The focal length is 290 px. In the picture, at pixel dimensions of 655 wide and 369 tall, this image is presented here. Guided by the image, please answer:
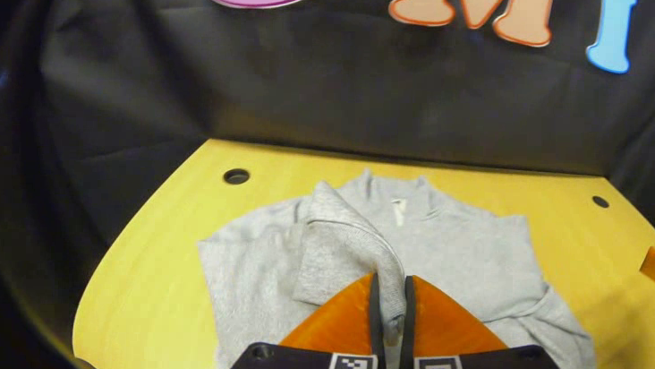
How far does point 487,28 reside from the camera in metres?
0.357

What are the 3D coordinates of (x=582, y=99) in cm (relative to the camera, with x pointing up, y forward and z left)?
(19.4, 39.0, -51.7)

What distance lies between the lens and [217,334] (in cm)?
25.0

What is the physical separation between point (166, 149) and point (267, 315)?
505 mm

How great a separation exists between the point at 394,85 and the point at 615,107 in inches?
20.82

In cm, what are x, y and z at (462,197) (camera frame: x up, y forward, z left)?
(-3.1, 48.7, -24.7)

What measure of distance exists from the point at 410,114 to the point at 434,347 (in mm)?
480

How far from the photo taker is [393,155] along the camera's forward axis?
56.0cm

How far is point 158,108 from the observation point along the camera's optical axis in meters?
0.536

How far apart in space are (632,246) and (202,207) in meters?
0.835

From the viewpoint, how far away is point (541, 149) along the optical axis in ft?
1.589

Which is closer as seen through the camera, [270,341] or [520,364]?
[520,364]

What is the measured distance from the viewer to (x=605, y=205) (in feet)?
1.435

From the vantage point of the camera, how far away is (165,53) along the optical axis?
465 millimetres

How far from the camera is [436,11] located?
357mm

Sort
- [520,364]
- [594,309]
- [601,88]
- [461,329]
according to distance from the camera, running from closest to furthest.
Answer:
[520,364] → [461,329] → [594,309] → [601,88]

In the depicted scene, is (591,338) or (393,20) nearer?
(591,338)

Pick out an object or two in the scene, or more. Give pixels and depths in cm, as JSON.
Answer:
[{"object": "sweatshirt", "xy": [452, 261], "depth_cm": 35.7}]
